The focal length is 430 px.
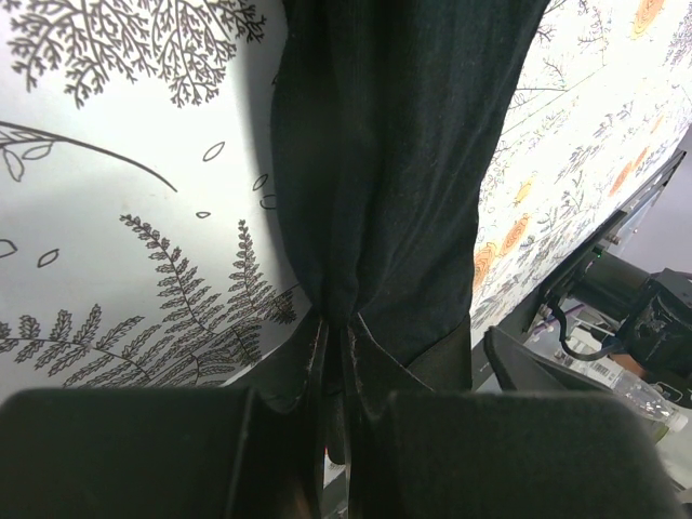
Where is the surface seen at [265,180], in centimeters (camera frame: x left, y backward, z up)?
(1.8, -10.3, 2.0)

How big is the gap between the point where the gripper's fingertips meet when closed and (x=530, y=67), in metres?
0.124

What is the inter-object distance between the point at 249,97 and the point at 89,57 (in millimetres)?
31

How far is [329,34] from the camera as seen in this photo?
0.090m

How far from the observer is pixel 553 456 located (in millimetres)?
31

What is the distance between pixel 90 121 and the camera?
0.071 metres

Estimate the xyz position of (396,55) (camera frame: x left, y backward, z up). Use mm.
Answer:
(-14, -98, 48)

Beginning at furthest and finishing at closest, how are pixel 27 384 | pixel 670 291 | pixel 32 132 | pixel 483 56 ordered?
pixel 670 291 > pixel 483 56 > pixel 27 384 > pixel 32 132

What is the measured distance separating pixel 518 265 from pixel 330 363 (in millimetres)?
220

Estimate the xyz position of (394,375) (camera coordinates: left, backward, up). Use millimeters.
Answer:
(-11, -85, -22)

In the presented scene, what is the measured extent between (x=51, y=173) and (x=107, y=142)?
0.010 m

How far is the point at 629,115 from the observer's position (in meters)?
0.305

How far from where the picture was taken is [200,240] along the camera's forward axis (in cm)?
9.9

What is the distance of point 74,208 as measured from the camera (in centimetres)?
7.6

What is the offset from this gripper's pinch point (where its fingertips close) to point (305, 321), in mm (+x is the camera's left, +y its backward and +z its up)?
(8, 26, 1)

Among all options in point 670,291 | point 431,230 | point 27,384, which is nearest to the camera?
point 27,384

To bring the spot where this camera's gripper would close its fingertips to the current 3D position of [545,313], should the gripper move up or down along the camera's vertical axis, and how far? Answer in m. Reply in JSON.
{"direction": "down", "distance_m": 0.033}

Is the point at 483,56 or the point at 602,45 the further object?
the point at 602,45

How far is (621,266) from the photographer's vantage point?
440mm

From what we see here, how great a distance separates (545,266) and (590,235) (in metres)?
0.120

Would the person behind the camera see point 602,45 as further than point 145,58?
Yes

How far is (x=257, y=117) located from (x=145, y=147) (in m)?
0.025

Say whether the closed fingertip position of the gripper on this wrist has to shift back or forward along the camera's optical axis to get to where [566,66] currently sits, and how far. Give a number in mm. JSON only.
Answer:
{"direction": "forward", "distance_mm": 38}

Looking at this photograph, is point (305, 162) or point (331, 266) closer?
point (305, 162)

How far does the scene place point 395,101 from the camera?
0.103 m

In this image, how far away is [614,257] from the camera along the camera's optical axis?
0.451 meters
